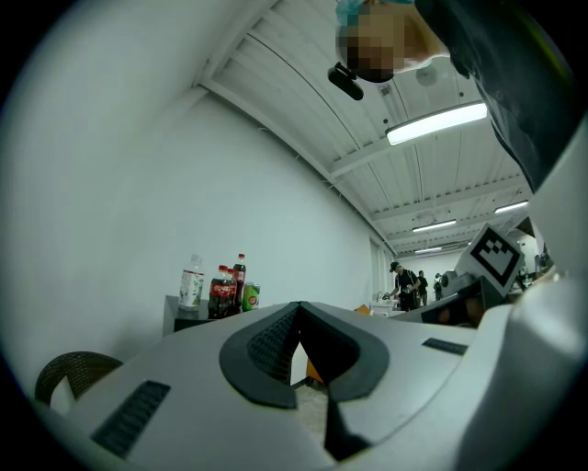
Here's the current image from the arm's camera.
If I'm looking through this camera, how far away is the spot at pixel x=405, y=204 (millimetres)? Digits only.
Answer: 2575
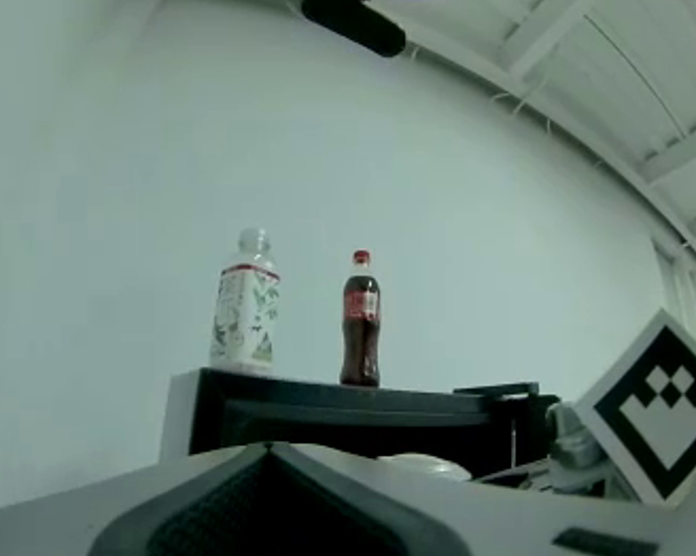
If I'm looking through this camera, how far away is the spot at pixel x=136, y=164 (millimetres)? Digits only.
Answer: 778
